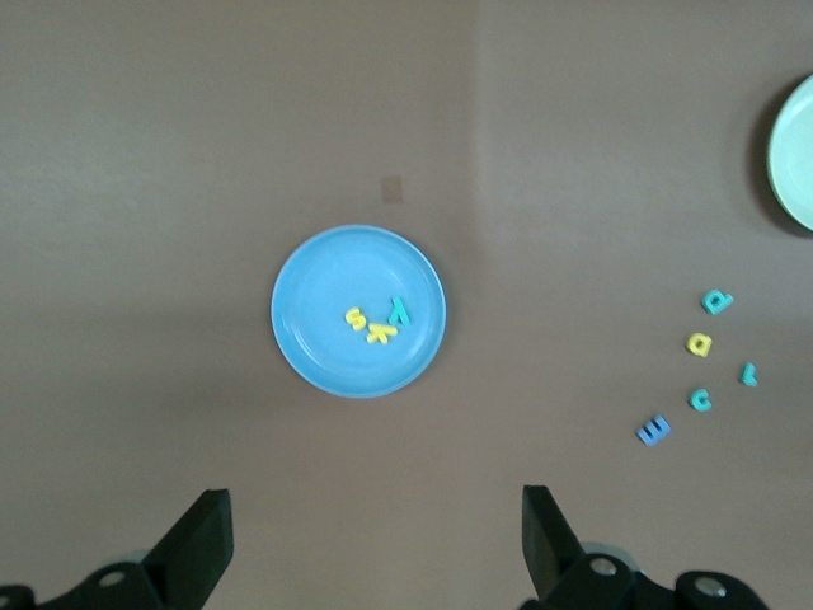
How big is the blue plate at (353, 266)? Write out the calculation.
Actual size ≈ 19.8 cm
Opposite edges: (271, 311), (445, 311)
Size in the image = 445 − 271 = 174 px
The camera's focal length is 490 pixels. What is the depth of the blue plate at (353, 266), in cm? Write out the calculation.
Distance = focal length × actual size ÷ size in the image = 490 × 19.8 ÷ 174 = 55.8 cm
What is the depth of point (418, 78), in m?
0.551
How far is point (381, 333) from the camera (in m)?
0.580
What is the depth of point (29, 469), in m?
0.599
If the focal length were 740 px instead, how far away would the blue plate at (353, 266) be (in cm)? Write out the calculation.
Distance = focal length × actual size ÷ size in the image = 740 × 19.8 ÷ 174 = 84.2 cm
